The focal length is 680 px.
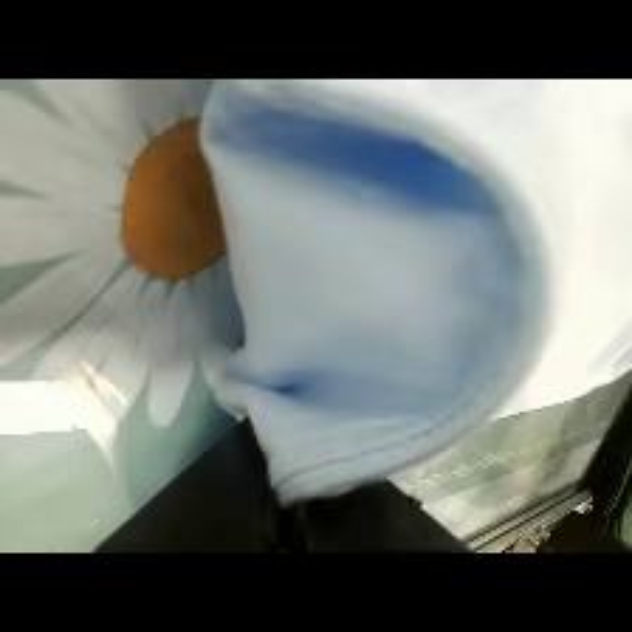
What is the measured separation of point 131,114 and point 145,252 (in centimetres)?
3.3

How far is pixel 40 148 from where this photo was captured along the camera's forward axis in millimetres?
129

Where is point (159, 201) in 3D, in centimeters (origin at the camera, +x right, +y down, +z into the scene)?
(-3.1, -2.9, 15.5)

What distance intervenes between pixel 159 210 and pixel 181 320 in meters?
0.033

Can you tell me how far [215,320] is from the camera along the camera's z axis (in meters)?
0.185

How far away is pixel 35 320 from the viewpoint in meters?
0.146

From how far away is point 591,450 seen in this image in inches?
24.31

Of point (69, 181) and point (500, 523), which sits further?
point (500, 523)

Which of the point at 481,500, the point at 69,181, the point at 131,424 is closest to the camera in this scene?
the point at 69,181

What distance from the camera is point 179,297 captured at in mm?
172

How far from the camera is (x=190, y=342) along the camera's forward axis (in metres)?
0.182

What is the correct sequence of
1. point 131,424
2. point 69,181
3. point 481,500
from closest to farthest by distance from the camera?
point 69,181
point 131,424
point 481,500

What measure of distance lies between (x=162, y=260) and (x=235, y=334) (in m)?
0.038

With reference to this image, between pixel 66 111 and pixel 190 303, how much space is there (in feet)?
0.200

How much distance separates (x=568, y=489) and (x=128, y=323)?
56.4 cm

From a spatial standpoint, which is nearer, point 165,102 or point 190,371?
point 165,102

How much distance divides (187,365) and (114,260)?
4.2 cm

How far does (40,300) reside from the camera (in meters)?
0.145

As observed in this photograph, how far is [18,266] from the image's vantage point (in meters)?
0.137

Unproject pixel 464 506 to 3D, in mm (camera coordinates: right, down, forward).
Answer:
(106, 112, 423)

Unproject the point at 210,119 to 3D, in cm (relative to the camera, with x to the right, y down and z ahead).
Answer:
(-1.9, -4.6, 15.2)

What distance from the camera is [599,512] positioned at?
67.9 cm

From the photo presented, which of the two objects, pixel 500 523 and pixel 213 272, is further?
pixel 500 523
